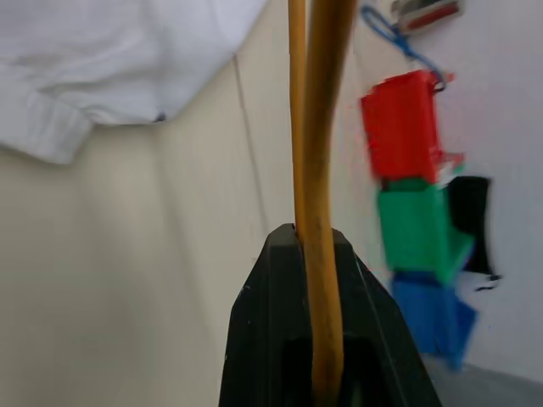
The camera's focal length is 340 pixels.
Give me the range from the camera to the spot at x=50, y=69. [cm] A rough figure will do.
14 centimeters
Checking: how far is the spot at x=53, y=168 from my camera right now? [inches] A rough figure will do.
6 inches
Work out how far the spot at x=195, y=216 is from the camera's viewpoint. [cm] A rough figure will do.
22 centimeters
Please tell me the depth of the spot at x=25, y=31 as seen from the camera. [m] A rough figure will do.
0.14 meters
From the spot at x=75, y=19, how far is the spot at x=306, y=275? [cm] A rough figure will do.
16 centimeters
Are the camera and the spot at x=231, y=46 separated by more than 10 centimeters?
yes
